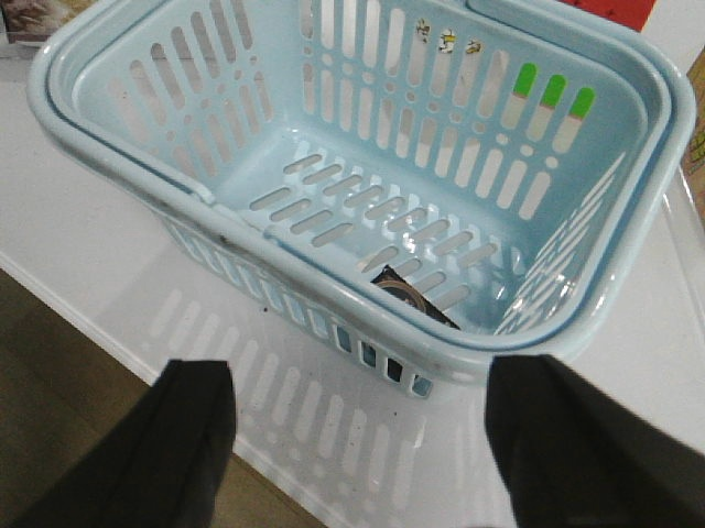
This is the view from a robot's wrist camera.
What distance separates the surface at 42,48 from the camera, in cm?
Estimated at 29.4 cm.
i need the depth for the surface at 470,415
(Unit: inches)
Looks like 15.0 in.
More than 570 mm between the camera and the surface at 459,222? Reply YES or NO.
NO.
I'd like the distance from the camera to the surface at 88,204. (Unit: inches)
Somewhere near 18.5 in.
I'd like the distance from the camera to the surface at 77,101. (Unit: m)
The surface at 77,101 sits about 0.297 m away.
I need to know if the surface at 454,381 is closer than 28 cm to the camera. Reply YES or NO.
YES.
